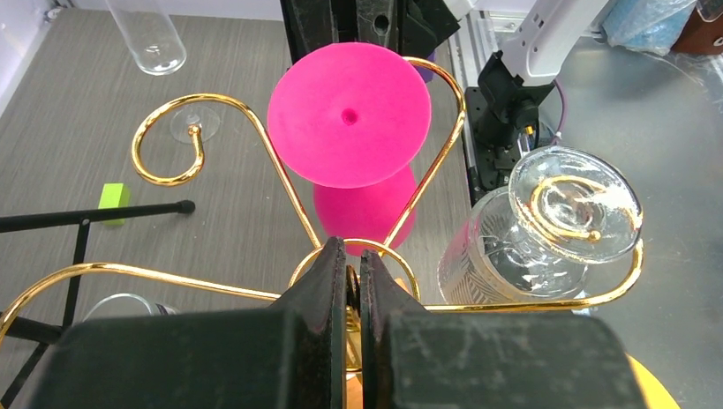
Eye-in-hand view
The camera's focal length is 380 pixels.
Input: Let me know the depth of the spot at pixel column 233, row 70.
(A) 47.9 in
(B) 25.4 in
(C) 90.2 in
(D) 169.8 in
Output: B
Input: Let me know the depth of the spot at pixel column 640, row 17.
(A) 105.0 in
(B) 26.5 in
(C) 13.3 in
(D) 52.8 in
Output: B
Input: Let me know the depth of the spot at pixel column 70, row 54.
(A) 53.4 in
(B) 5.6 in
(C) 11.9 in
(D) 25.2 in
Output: D
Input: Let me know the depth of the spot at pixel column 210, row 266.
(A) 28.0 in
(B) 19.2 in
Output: B
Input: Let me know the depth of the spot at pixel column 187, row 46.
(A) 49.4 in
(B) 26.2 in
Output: B
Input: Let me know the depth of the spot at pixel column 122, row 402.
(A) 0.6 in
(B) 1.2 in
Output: B
